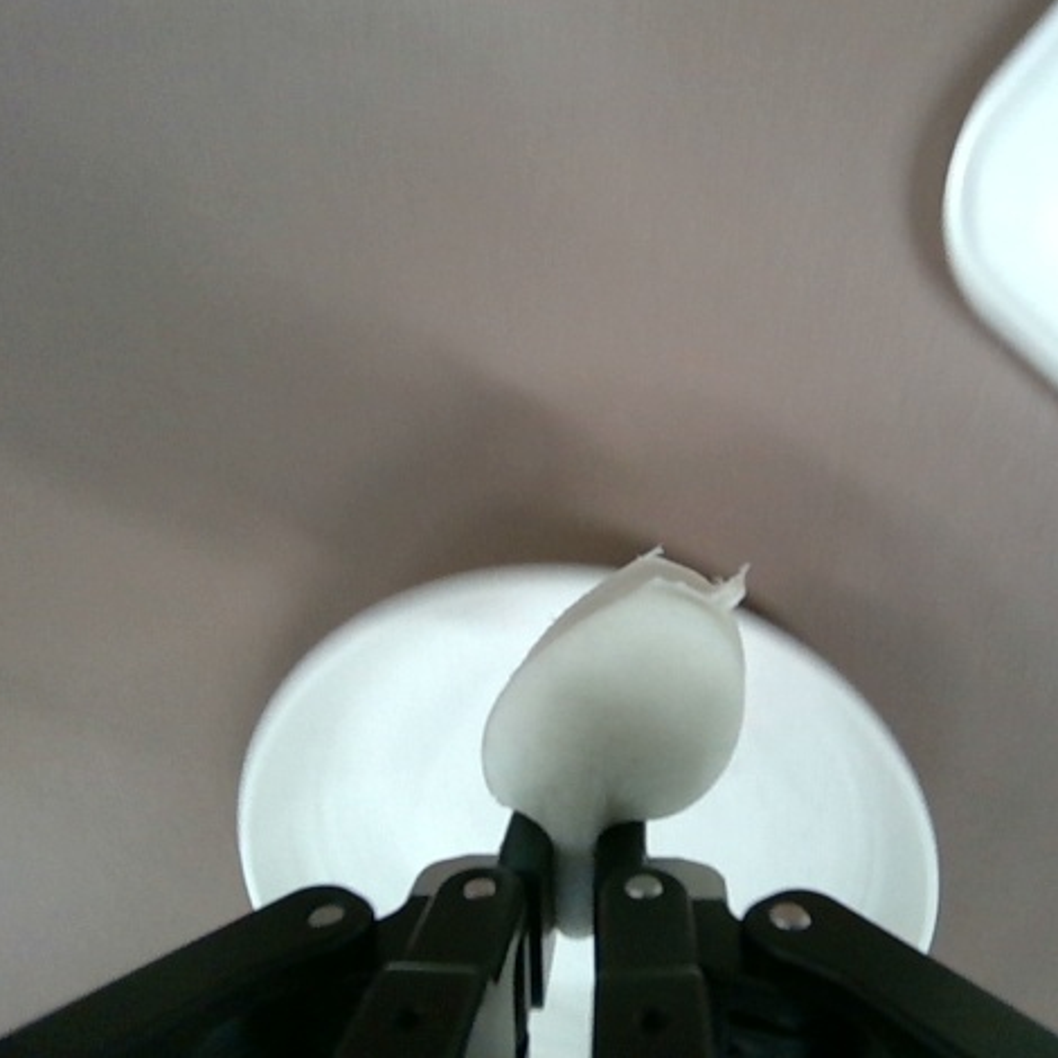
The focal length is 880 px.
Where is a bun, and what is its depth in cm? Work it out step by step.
Pixel: (617, 694)
Endpoints: (534, 648), (703, 793)
Apparent size = √((703 − 534)² + (793 − 648)²) = 223 px
Real size ≈ 3.4 cm
Depth = focal length × real size / apparent size = 880 × 3.4 / 223 = 13.4 cm
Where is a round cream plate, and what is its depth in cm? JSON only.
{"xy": [361, 743], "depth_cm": 24.9}
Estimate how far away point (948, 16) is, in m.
0.19
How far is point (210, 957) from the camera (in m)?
0.10
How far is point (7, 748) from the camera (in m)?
0.27
